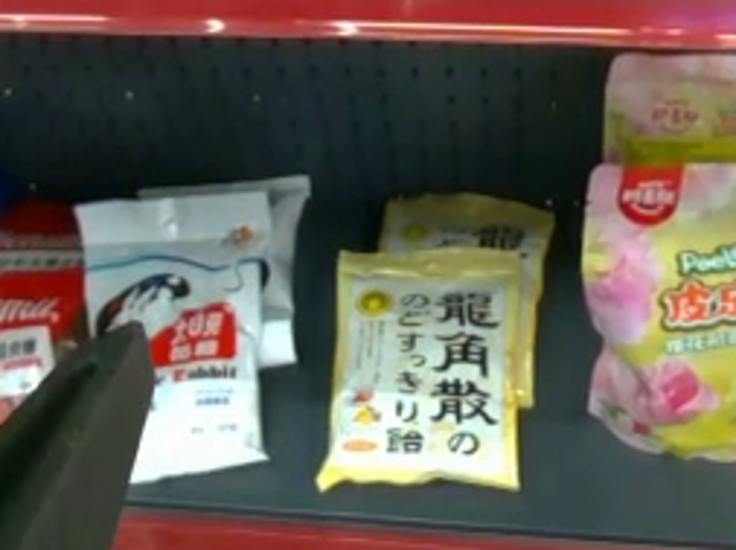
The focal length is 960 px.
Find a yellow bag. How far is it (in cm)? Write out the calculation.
Position in the image: (426, 414)
Endpoints: (336, 367), (511, 373)
Span in pixels = sqrt((511 - 336)^2 + (373 - 367)^2) = 175 px
Actual span ≈ 12.0 cm
Distance = focal length * actual span / span in pixels = 960 * 12.0 / 175 = 65.8 cm
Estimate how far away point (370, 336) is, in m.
0.671
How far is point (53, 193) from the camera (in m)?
0.816
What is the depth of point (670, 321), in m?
0.557
